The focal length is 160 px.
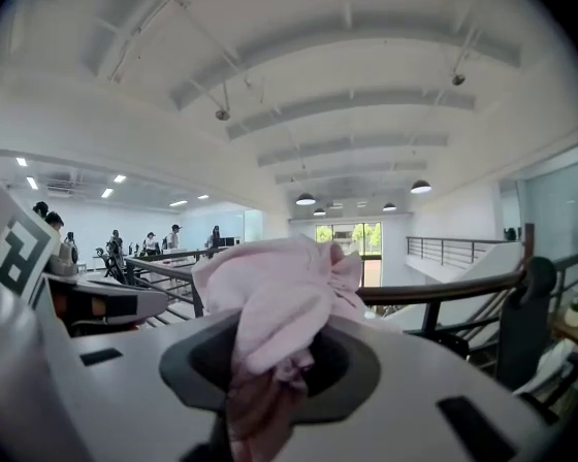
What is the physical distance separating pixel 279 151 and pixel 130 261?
431.7 centimetres

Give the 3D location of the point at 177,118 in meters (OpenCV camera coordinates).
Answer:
(-1.922, -2.010, 1.972)

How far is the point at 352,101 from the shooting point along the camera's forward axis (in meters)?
2.360

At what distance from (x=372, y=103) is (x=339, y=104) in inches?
24.69

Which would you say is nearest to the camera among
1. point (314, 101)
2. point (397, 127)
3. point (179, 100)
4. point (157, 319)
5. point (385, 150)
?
point (157, 319)

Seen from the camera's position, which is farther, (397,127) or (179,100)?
(397,127)

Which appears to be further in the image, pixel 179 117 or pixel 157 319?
pixel 179 117

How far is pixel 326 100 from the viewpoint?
97.37 inches

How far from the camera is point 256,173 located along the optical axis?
4532 millimetres

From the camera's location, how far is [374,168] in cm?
463.6

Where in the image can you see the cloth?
(274, 288)

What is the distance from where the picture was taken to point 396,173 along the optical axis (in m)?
4.742

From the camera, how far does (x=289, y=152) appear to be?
4248mm

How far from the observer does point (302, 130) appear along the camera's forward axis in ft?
10.969

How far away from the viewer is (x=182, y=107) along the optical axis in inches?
71.81

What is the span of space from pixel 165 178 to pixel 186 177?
16.13 inches

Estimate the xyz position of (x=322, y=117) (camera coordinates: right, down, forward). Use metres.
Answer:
(0.756, -2.418, 2.881)

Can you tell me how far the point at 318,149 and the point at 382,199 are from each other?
3.893 m
